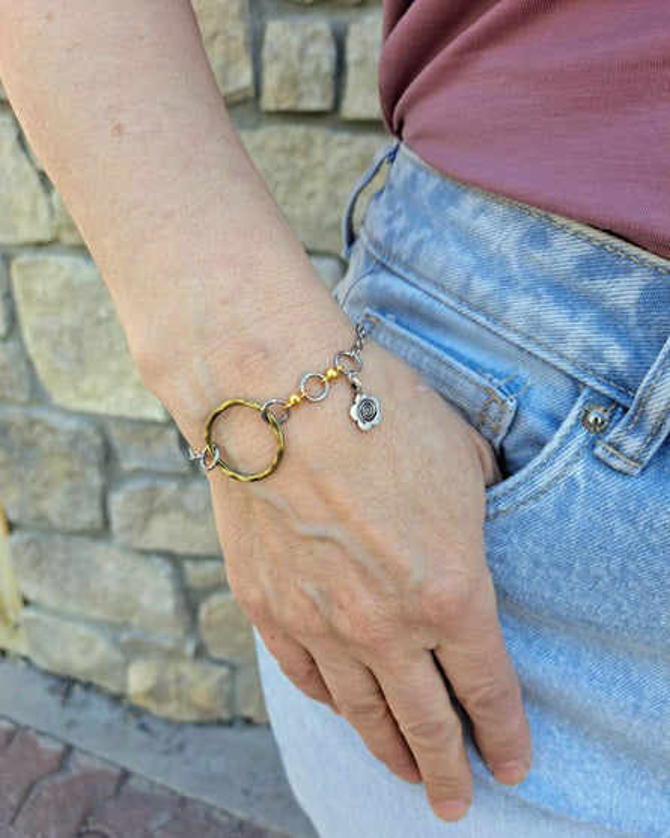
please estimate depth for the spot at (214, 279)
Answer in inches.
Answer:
Approximately 14.9 inches.
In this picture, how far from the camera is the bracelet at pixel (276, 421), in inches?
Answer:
Approximately 14.8 inches.
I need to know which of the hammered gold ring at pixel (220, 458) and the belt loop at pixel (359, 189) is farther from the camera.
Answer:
The belt loop.
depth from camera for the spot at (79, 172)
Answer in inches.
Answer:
Approximately 15.2 inches.
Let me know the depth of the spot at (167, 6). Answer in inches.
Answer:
Approximately 15.7 inches.
